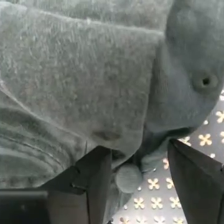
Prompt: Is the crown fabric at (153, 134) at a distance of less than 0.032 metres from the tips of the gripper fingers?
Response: Yes

